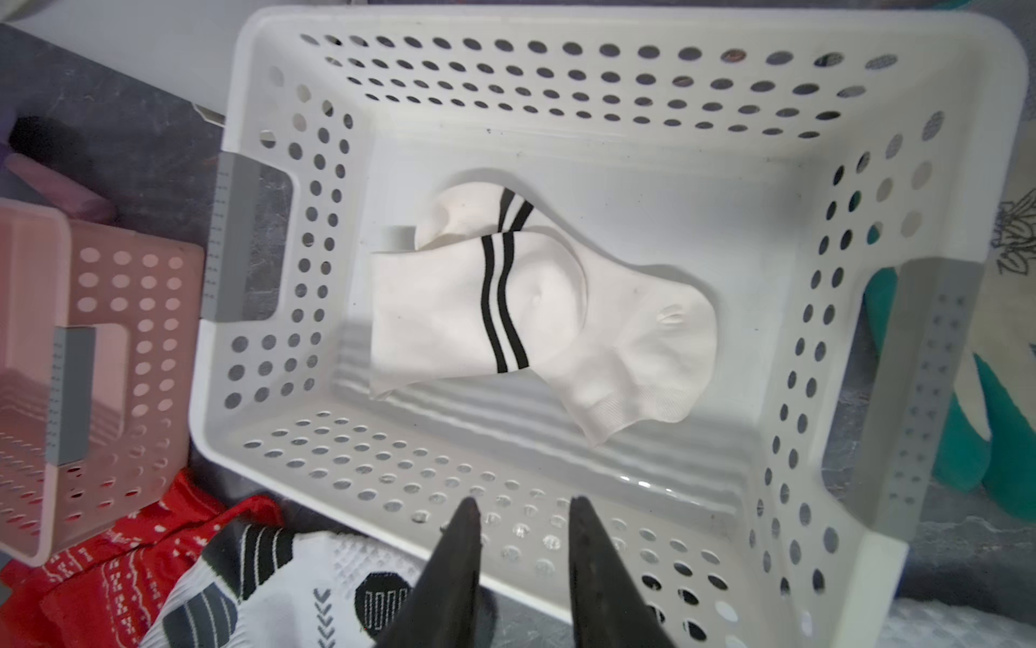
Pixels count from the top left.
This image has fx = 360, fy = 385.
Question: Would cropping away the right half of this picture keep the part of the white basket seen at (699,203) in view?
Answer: no

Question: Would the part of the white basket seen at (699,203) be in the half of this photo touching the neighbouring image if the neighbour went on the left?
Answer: no

